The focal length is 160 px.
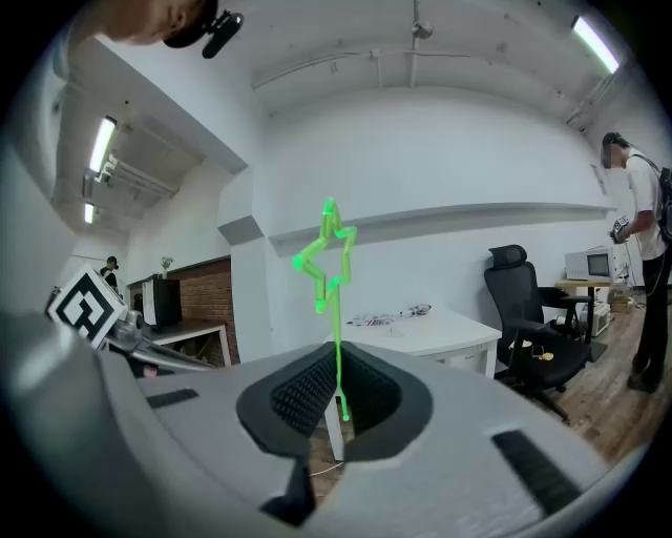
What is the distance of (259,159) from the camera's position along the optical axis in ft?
4.344

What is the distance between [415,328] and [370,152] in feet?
4.401

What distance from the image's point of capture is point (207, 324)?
55.05 inches

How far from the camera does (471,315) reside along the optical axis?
38.89 inches

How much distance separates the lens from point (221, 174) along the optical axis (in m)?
1.605

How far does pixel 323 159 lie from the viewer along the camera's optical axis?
48.19 inches

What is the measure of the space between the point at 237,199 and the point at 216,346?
61.86 inches

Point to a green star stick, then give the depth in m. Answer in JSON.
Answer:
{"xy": [328, 257], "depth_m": 1.299}

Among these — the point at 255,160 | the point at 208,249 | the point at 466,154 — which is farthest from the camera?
the point at 208,249

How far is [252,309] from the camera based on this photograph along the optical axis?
118.7 centimetres

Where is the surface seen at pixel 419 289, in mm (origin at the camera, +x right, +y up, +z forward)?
(620, -179, 1107)

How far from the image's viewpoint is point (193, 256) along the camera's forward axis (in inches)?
60.57

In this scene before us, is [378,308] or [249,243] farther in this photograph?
[249,243]

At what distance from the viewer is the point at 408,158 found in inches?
42.28

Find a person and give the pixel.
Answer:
[645, 243]

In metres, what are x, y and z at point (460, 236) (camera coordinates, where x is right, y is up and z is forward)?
(0.994, 0.232, 1.079)

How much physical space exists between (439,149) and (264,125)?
194.9 cm

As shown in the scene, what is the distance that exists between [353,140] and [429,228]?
101.6 centimetres

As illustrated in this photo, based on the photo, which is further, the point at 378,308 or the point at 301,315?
the point at 301,315
